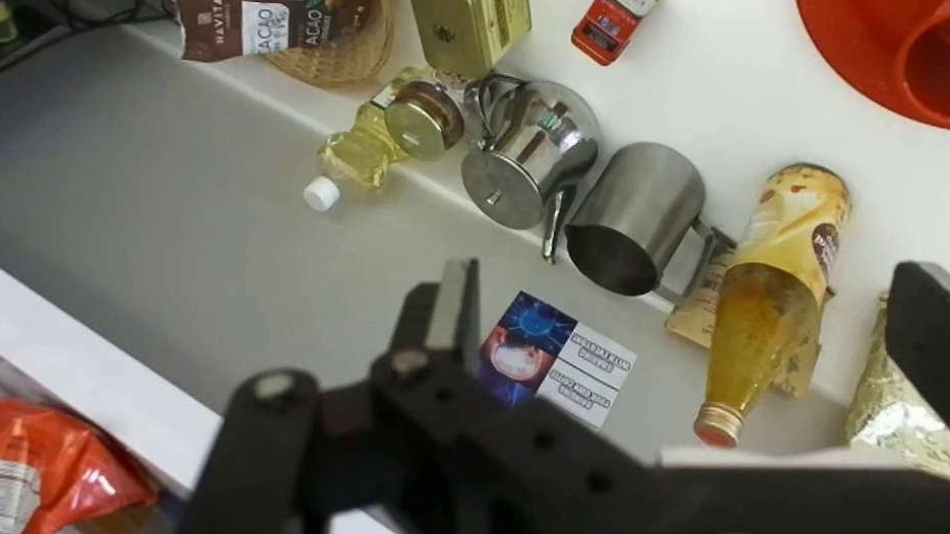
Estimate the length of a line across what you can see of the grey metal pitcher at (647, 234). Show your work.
Real size ≈ 15.3 cm
Edge pixels: (610, 291), (694, 165)
Size in the image = √((694 − 610)² + (291 − 165)²) = 151 px
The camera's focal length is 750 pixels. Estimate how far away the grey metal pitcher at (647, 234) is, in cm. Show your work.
Depth = focal length × real size / size in the image = 750 × 15.3 / 151 = 76.0 cm
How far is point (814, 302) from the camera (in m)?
0.606
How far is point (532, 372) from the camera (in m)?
0.694
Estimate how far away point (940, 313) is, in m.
0.142
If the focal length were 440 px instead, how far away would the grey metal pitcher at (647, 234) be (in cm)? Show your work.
Depth = focal length × real size / size in the image = 440 × 15.3 / 151 = 44.6 cm
